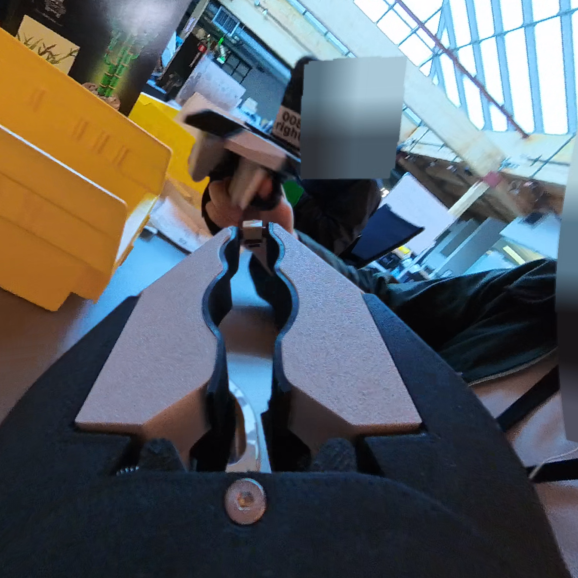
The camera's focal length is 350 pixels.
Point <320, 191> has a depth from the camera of one hundred twenty centimetres.
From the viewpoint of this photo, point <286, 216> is thirty-five centimetres away.
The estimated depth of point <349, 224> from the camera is one hundred twenty-two centimetres.
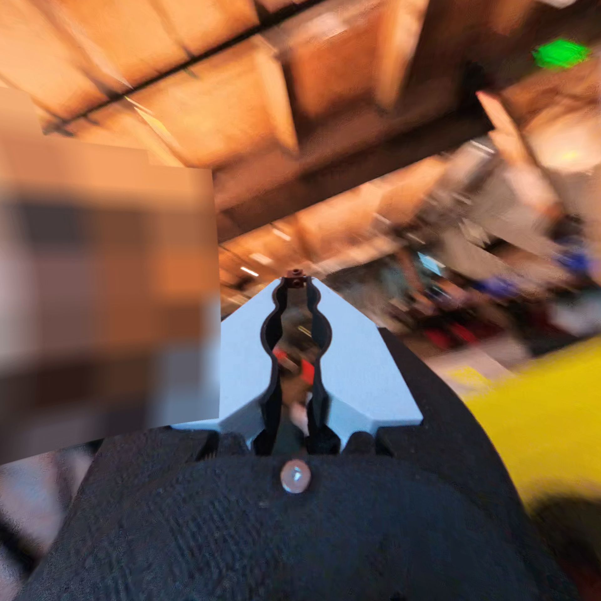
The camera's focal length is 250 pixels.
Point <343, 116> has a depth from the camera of three hundred seventeen centimetres.
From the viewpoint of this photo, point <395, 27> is two hundred twenty-nine centimetres away.
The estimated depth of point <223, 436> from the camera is six centimetres.
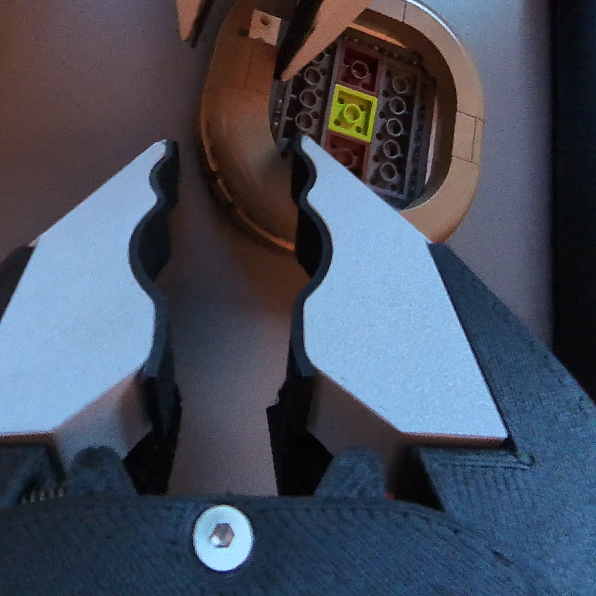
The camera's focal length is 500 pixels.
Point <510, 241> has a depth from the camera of twenty centimetres.
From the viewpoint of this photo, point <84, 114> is thirteen centimetres away.
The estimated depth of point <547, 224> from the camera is twenty-one centimetres.
